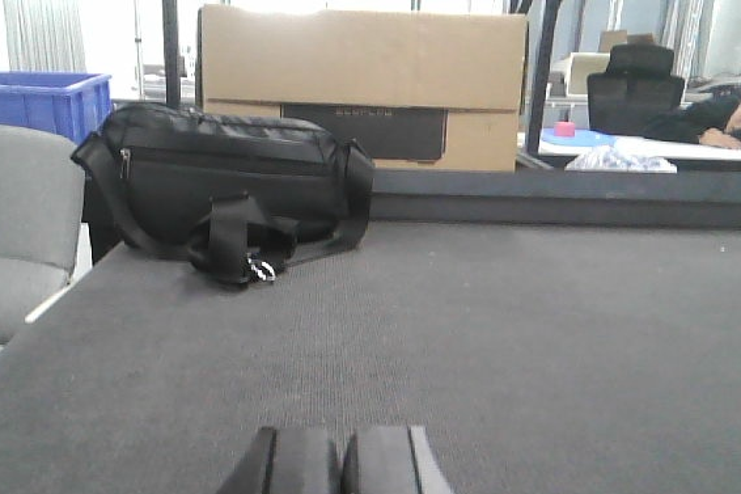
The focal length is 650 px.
> With the gripper opened to 0.23 m, will the black bag at (219, 185) fit between the fingers?
A) Yes
B) No
B) No
> closer one? the black bag at (219, 185) / the blue bin at (25, 100)
A) the blue bin
B) the black bag
B) the black bag
> Straight-line distance, the black bag at (219, 185) to the blue bin at (25, 100)?
A) 0.585 m
B) 0.826 m
B) 0.826 m
